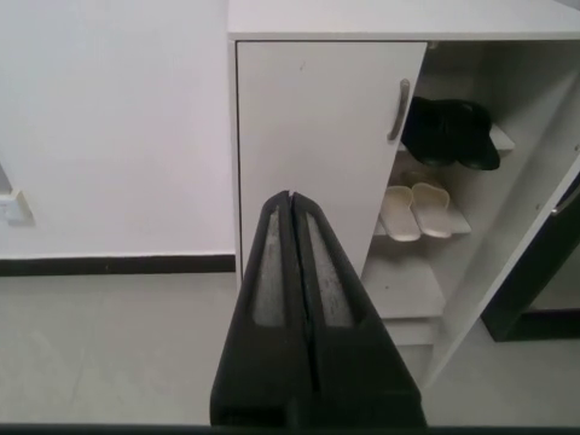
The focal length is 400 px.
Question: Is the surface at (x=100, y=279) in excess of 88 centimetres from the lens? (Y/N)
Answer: Y.

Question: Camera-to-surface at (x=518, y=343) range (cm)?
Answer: Roughly 123.3 centimetres.

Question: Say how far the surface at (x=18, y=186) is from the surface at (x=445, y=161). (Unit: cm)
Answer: I get 105.3 centimetres.

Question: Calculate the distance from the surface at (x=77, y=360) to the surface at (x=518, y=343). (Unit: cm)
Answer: Around 129.7 centimetres.

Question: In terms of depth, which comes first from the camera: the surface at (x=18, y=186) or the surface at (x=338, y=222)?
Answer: The closer one is the surface at (x=338, y=222).

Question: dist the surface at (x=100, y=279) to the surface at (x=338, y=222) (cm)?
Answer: Somewhere around 86.9 centimetres.

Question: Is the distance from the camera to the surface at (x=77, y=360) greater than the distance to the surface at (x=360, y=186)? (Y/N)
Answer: Y.

